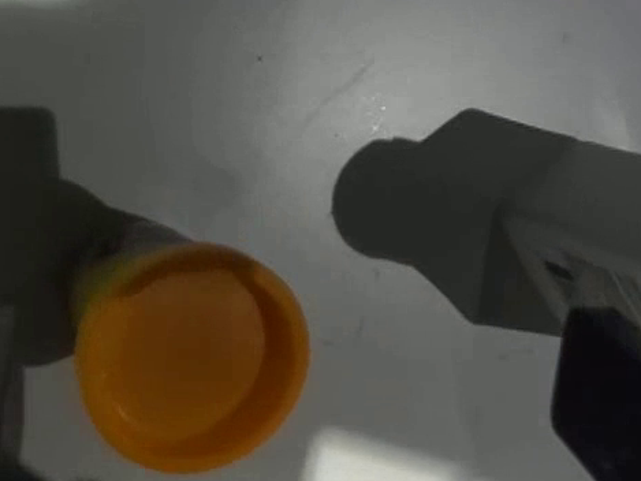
Give me the depth of the point at column 591, row 252. Give it in inches. No need to be exact.
Answer:
11 in
Give me the depth of the point at column 256, row 55. Give it in inches. No need to be exact.
Answer:
10 in
Give me the depth of the point at column 45, row 196. Give it in inches. No need to be exact.
Answer:
10 in
Give me the depth of the point at column 637, row 373. Give it in inches. No need to be exact.
Answer:
6 in
Give me the depth of the point at column 522, row 454. Give it in inches. No need to be exact.
Answer:
13 in
